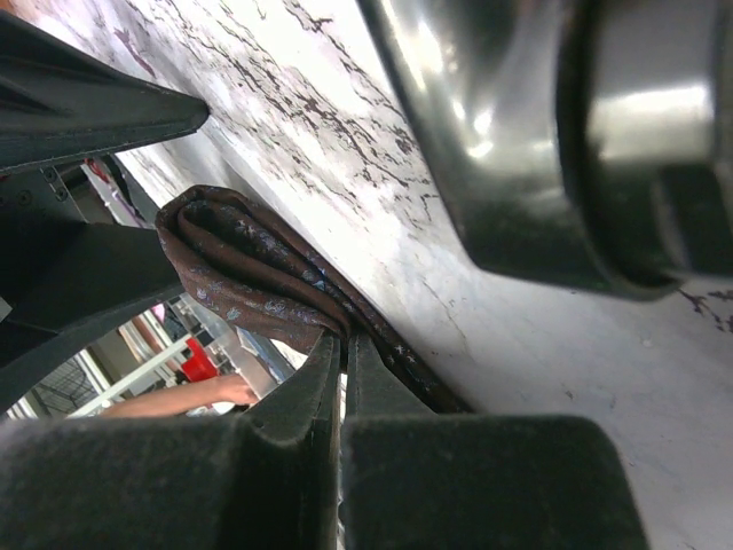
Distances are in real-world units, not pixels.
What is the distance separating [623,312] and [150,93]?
0.141 meters

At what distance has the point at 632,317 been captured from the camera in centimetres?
6.3

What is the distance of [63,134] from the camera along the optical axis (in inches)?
4.80

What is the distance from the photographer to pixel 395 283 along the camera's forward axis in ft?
0.376

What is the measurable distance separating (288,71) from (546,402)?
88 mm

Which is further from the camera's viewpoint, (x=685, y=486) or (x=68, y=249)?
(x=68, y=249)

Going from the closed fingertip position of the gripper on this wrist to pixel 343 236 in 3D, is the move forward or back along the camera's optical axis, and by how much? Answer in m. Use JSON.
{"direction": "back", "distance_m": 0.027}

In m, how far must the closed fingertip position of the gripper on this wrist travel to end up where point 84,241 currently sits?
0.138

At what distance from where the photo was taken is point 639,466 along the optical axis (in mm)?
82

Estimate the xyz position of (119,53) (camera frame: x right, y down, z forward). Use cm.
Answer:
(-10.5, -9.4, 18.6)

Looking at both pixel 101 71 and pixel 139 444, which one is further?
pixel 101 71

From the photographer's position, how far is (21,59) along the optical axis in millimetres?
142

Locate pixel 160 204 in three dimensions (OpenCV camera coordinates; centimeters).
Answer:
(-17.0, -5.9, 36.3)

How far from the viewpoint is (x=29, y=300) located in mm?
177

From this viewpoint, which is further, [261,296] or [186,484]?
[261,296]

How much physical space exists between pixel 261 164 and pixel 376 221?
0.172 feet

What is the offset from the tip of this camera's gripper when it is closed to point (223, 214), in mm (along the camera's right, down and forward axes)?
(-43, -41, 1)

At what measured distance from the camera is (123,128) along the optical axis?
0.129 m

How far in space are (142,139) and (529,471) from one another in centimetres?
14.1

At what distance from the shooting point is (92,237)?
0.662 ft

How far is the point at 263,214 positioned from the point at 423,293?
0.069 meters

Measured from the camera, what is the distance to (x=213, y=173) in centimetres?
18.6

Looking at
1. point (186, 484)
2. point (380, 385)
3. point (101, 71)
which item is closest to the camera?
point (186, 484)

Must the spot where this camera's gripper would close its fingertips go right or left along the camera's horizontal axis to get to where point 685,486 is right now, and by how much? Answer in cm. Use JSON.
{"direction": "right", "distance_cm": 6.0}

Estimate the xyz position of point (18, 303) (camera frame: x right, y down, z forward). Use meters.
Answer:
(-0.140, 0.010, 0.177)

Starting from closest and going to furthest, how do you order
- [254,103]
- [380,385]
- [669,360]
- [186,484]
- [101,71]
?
1. [186,484]
2. [669,360]
3. [380,385]
4. [254,103]
5. [101,71]

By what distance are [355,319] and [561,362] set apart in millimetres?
69
